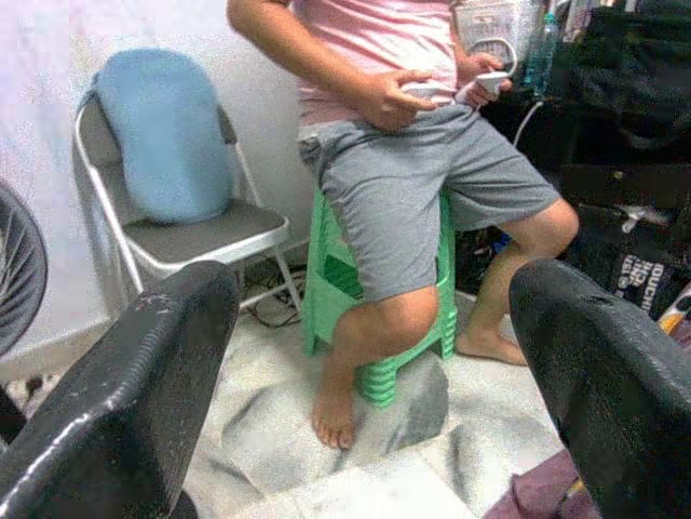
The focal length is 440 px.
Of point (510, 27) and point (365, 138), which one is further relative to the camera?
point (510, 27)

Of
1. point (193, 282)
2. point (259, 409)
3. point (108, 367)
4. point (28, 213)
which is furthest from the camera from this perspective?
point (259, 409)

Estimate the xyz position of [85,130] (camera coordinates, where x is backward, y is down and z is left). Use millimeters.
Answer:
(-1065, -314, 636)

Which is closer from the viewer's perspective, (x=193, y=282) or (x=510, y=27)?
(x=193, y=282)

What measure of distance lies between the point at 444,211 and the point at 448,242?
3.56 inches

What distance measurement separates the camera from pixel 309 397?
3.681 feet

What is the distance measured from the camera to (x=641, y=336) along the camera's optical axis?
0.066 m

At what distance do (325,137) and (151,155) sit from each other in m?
0.513

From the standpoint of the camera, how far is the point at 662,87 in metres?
0.996

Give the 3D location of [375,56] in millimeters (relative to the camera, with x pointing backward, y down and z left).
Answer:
(-827, -382, -52)

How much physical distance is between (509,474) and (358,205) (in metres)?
0.666

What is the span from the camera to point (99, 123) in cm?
108.1

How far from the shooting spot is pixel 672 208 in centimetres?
106.6

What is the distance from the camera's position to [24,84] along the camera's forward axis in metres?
1.000

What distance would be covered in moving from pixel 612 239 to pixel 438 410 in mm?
651

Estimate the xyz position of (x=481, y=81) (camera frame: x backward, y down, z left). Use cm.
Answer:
(-90.5, -36.7, -27.6)

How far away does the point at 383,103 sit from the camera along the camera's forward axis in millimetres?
759

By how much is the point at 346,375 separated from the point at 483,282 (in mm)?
456

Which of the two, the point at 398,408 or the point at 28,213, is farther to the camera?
the point at 398,408

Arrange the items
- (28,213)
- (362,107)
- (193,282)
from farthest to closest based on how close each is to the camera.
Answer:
(362,107) → (28,213) → (193,282)

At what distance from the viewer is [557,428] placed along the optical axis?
86mm

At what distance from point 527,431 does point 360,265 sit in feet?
2.000

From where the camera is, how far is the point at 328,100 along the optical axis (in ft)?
2.815
